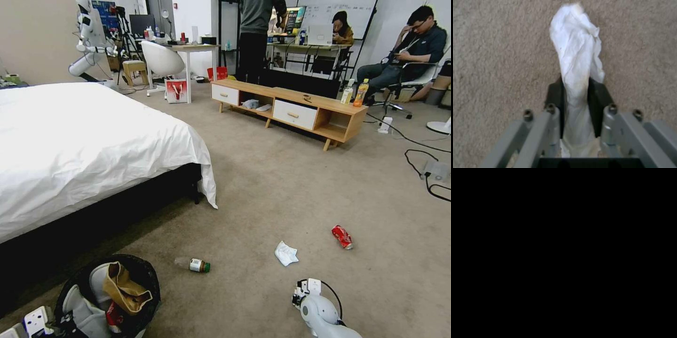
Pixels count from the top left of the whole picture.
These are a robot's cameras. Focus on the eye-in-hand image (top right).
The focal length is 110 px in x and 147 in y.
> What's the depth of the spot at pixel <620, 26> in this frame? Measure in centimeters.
15.2 cm.
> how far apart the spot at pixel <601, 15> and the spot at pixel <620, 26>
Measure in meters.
0.029 m.
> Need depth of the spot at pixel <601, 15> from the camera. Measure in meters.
0.159 m.
